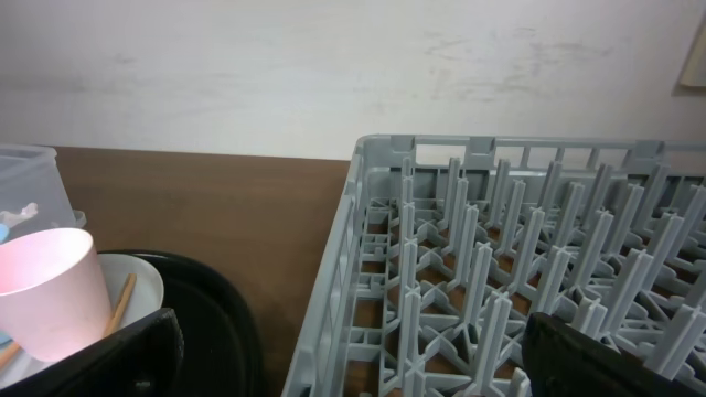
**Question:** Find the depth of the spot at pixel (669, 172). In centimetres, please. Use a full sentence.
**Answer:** The distance between the lens and the spot at pixel (669, 172) is 40.0 cm.

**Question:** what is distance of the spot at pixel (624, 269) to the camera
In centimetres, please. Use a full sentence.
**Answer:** The distance from the camera to the spot at pixel (624, 269) is 25.9 cm.

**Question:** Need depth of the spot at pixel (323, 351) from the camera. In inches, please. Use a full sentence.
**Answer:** The z-distance from the camera to the spot at pixel (323, 351) is 7.7 in.

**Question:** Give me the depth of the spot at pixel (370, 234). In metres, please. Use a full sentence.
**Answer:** The spot at pixel (370, 234) appears at a camera distance of 0.430 m.

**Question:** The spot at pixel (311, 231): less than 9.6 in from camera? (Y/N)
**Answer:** N.

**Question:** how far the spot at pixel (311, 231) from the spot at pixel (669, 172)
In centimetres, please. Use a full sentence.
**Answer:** distance from the spot at pixel (311, 231) to the spot at pixel (669, 172) is roughly 41.8 cm

